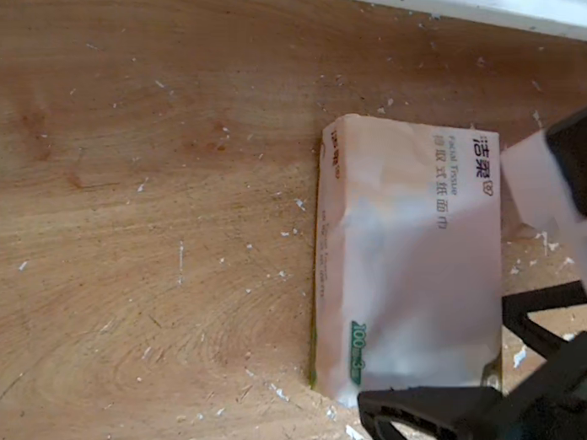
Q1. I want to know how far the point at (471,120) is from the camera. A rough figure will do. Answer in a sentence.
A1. Its depth is about 14 in.

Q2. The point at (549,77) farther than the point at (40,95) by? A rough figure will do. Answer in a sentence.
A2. I'd say 3 in.

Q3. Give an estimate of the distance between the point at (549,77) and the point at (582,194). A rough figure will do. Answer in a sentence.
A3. It comes to 9 in.

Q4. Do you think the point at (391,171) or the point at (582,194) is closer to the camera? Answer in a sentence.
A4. The closer one is the point at (582,194).

